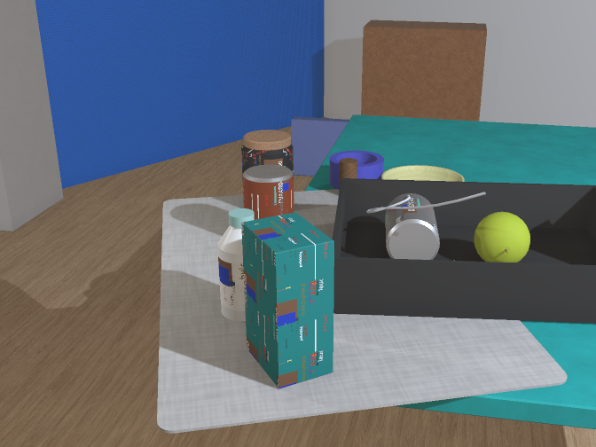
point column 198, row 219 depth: 1182 mm.
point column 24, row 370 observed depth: 1975 mm.
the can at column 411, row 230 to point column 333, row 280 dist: 277 mm.
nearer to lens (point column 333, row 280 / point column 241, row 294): Point column 333, row 280.
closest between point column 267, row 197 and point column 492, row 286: Point column 492, row 286.
